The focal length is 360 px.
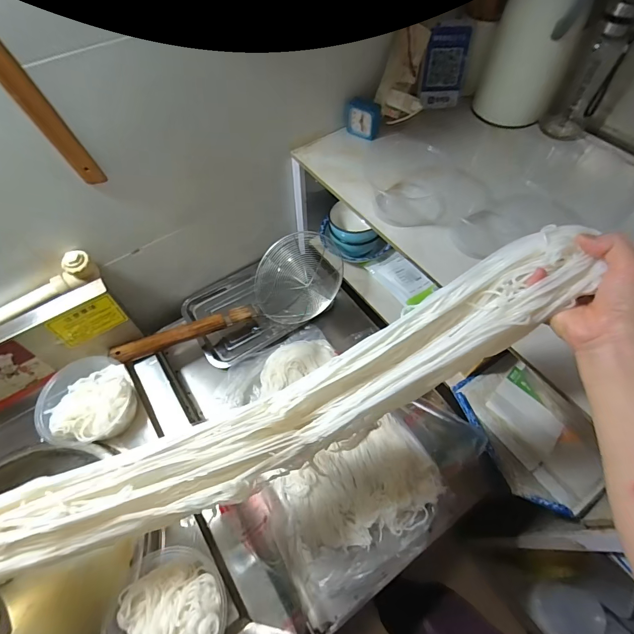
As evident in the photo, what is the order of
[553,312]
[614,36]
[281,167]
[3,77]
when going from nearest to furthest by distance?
1. [553,312]
2. [3,77]
3. [614,36]
4. [281,167]

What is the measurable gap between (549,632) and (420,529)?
67.2 cm

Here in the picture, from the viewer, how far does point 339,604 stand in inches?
21.49

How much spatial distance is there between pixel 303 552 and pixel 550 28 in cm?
93.2

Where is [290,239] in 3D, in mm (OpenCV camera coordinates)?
(-61, -179, 826)

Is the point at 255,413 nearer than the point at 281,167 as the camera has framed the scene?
Yes

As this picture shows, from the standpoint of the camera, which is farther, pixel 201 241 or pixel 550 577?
pixel 550 577

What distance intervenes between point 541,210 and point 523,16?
35.7 cm

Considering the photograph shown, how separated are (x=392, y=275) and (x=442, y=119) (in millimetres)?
343

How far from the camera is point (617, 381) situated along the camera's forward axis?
11.23 inches

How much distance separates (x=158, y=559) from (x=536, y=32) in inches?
39.87

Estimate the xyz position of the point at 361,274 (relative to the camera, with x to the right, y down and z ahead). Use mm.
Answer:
(101, -97, 829)

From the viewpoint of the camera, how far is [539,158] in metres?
0.759

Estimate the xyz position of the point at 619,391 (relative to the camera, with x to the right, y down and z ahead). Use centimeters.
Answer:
(23.7, 5.8, 28.4)

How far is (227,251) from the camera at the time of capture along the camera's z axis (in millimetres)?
830

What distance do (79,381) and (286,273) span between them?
17.88 inches

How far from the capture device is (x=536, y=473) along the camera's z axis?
1.950 feet

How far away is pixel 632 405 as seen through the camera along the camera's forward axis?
0.906ft

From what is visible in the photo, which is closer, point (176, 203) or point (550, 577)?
point (176, 203)

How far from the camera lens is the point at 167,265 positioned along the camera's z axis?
0.732m

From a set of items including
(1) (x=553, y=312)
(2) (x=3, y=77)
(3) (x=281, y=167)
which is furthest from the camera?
(3) (x=281, y=167)

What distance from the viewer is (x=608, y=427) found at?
0.289 metres

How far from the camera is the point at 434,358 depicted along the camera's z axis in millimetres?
377
